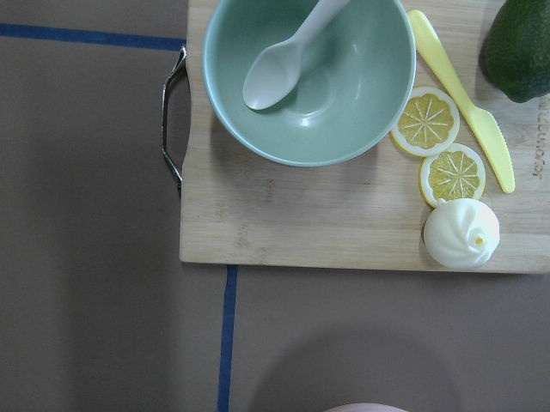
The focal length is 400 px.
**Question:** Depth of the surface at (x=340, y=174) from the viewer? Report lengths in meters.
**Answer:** 0.335 meters

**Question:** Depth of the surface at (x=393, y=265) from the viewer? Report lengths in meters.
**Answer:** 0.343 meters

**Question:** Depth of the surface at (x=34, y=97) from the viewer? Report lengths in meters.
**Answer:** 0.319 meters

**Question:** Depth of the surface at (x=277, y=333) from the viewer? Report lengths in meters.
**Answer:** 0.346 meters

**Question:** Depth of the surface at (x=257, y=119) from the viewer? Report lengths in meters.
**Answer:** 0.298 meters

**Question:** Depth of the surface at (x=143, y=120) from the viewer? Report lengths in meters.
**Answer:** 0.326 meters

